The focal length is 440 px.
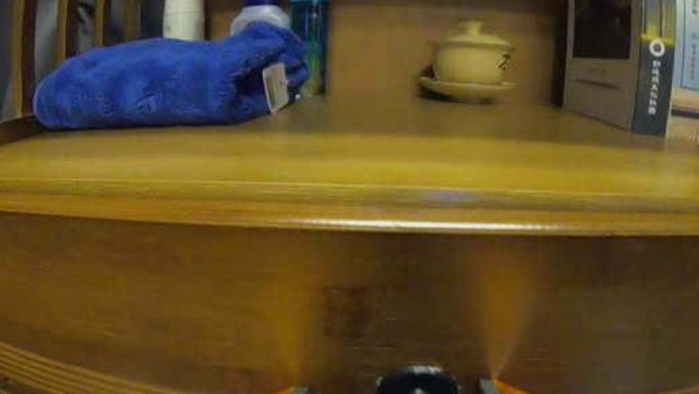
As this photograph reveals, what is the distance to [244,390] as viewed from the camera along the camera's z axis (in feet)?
0.461

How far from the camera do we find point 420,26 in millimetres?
450

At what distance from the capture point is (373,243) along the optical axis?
0.384 feet

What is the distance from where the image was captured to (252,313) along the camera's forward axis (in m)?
0.129

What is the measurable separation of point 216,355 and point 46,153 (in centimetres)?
14.9

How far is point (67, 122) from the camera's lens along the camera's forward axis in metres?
0.259

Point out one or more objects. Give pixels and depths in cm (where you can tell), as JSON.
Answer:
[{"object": "folded blue towel", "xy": [163, 80], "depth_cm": 24.0}, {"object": "saucer", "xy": [468, 91], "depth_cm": 37.7}, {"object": "wooden countertop", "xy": [400, 165]}]

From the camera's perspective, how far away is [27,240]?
13.3 cm

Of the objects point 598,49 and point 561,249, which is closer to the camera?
point 561,249

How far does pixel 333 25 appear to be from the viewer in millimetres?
460

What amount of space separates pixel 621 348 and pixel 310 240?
11.2 centimetres

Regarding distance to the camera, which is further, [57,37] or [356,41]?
[356,41]

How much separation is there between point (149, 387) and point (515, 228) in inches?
5.88

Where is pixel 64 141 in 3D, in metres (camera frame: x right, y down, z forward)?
(-0.168, -0.039, 0.219)

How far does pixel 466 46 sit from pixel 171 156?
0.959 feet

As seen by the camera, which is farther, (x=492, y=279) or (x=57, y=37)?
(x=57, y=37)

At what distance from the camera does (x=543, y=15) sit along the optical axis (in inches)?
16.78

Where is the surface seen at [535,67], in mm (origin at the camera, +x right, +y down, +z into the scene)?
(205, -171, 449)
